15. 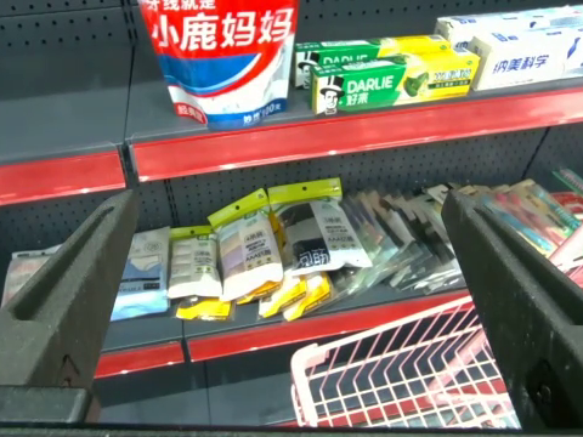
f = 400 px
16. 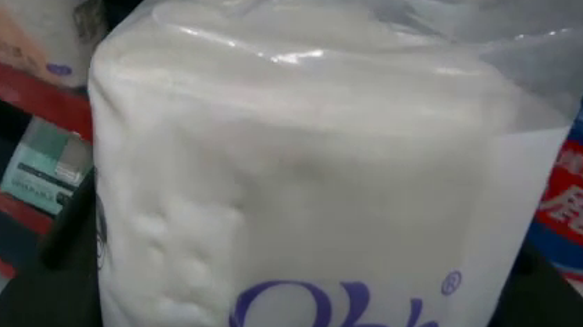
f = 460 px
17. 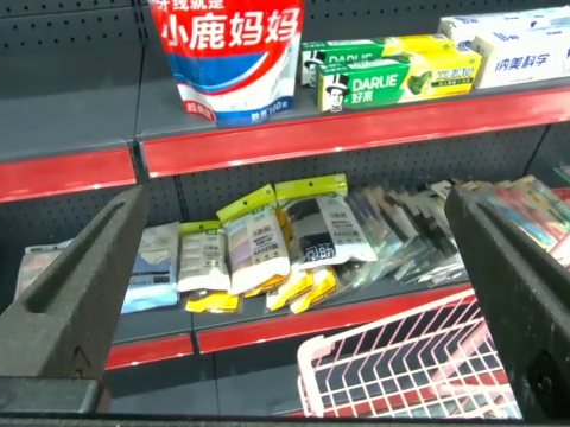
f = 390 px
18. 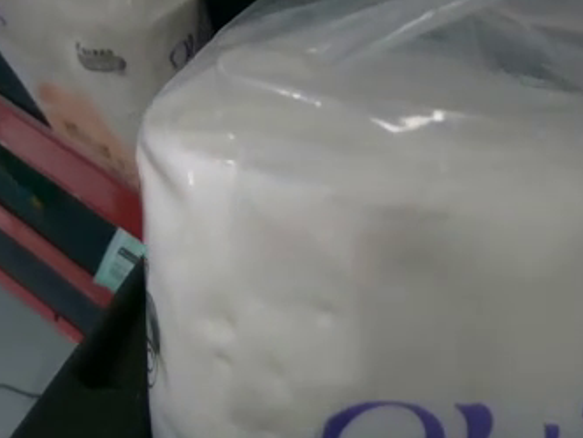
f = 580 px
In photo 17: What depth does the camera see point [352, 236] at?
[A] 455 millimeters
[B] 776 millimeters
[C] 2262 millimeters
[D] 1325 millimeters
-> B
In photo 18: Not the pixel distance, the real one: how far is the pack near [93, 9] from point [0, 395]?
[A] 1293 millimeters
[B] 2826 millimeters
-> A
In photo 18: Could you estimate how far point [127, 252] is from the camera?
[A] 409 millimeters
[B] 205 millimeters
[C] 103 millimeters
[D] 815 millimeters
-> D
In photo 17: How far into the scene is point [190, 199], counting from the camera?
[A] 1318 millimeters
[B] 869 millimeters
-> B
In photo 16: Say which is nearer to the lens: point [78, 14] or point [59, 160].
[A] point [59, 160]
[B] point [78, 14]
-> B
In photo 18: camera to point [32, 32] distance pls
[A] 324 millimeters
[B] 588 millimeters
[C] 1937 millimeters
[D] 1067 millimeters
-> A
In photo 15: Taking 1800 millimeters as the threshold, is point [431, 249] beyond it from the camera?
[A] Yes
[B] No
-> B
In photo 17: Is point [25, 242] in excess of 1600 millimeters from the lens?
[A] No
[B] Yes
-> A
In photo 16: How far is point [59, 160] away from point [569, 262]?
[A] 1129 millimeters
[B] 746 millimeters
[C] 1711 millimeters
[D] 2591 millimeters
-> B
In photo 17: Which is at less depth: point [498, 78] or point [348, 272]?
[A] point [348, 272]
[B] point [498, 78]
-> B
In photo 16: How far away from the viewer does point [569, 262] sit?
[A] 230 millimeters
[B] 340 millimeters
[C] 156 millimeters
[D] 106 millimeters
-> B
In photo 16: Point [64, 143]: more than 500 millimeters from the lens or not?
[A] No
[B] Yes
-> B
